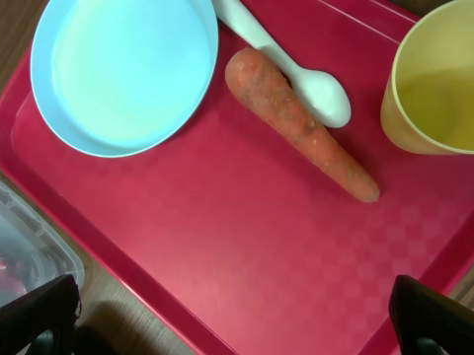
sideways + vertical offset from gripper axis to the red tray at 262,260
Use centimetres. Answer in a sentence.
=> Move the gripper 2.0 cm to the right and 10.1 cm down.
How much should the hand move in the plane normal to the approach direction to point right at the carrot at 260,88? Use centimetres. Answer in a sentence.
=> To line the gripper up with the carrot at 260,88 in its own frame, it should move 1.6 cm to the right and 3.0 cm up.
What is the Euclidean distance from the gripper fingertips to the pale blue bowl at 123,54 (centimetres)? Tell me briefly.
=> Around 26.7 cm, I'd say.
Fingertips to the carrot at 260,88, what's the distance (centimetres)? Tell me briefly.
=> Approximately 16.4 cm.
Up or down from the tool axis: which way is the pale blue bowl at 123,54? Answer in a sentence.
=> Move the gripper up.
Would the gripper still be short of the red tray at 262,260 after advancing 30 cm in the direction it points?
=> no
